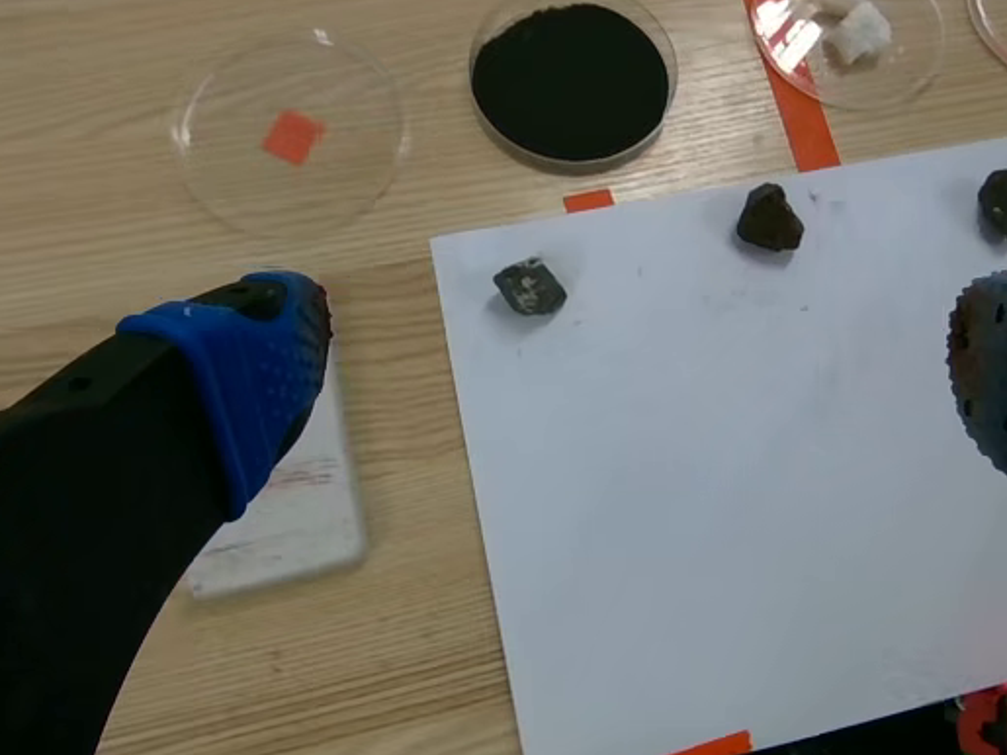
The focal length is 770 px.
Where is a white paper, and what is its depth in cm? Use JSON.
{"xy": [749, 525], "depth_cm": 28.7}
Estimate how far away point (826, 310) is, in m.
0.314
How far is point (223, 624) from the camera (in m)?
0.265
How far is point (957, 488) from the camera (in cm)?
29.7
